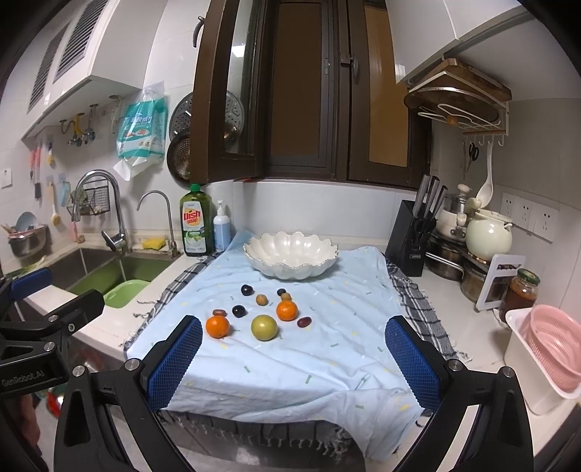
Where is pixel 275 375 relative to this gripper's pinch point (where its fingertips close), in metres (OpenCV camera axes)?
(-0.030, 0.160, 0.180)

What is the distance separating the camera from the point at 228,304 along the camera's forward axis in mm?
495

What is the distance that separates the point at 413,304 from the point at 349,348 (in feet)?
0.832

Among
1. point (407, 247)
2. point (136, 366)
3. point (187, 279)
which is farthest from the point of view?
point (407, 247)

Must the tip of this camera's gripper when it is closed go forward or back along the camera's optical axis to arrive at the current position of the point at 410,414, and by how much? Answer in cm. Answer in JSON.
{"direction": "forward", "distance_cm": 7.0}

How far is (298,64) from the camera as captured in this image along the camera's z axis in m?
0.713

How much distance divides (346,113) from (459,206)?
52.8cm

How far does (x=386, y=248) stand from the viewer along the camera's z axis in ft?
2.599

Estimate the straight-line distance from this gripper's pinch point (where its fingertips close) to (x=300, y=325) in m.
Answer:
0.326

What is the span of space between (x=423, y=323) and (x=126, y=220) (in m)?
1.196

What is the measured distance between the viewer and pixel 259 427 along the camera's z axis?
1.247 ft

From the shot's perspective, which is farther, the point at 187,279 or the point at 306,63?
the point at 306,63

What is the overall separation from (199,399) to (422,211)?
28.42 inches

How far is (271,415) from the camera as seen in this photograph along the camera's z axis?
323mm

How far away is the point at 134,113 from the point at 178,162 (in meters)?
0.349

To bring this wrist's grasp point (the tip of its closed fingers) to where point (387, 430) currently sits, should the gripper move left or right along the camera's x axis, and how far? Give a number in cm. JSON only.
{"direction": "right", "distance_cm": 12.1}

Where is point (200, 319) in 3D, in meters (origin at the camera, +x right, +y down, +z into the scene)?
(-0.196, 0.147, 0.427)

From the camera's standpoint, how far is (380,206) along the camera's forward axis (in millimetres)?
775

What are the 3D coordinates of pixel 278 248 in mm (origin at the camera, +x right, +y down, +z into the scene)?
(-53, -6, 784)

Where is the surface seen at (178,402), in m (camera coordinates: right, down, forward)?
(-0.226, 0.300, 0.322)

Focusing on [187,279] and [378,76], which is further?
[378,76]

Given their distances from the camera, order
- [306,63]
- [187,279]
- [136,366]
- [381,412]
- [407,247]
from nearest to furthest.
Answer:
[136,366], [381,412], [187,279], [407,247], [306,63]

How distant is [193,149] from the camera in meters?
0.466

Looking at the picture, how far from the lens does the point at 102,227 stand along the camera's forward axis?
843mm

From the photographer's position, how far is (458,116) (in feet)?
1.434

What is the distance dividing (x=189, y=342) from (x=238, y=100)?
795mm

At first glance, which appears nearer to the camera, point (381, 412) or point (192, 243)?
point (381, 412)
